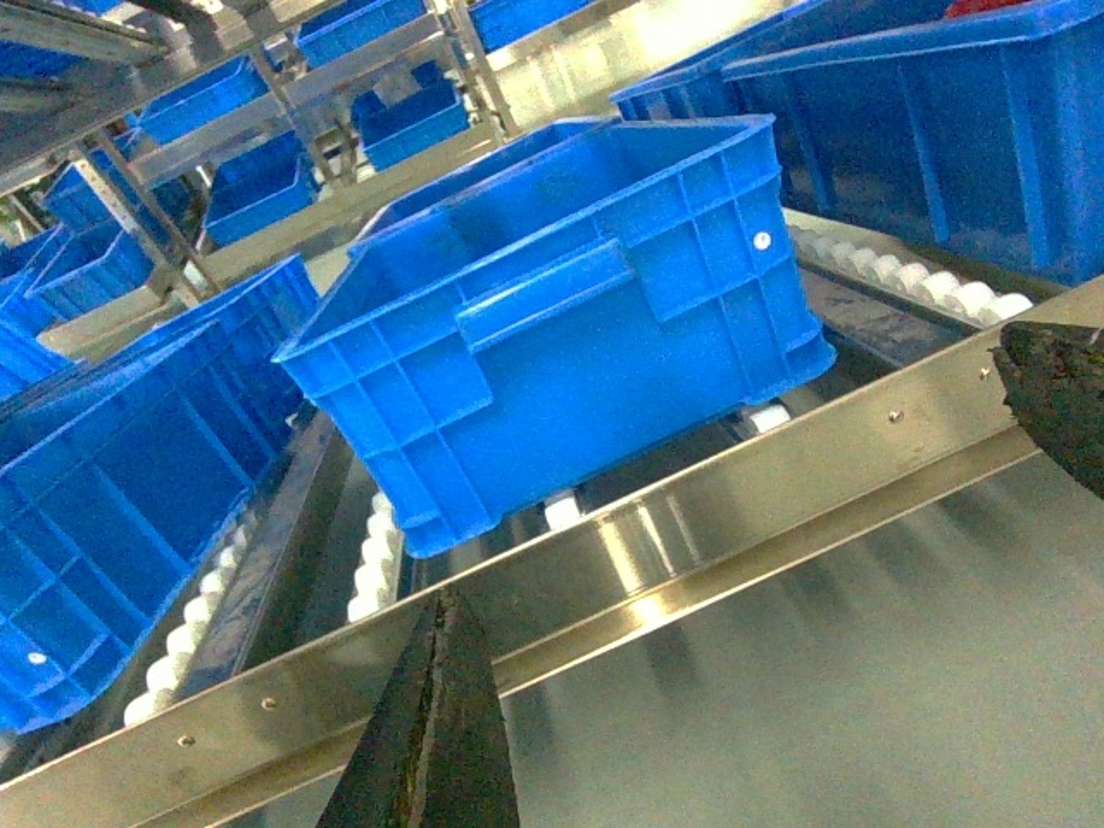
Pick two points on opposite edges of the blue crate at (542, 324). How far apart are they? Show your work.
Physical span ≈ 29.7 cm
Edges: (337, 421), (781, 213)
Span in pixels = √((781 - 337)² + (421 - 213)²) = 490 px
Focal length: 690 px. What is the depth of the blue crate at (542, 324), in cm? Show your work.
Depth = focal length × physical span / span in pixels = 690 × 29.7 / 490 = 41.8 cm
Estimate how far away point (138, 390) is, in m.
0.598
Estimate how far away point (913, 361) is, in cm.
41.0
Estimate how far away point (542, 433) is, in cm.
45.4
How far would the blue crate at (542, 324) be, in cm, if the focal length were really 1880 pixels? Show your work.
Depth = focal length × physical span / span in pixels = 1880 × 29.7 / 490 = 114.0 cm
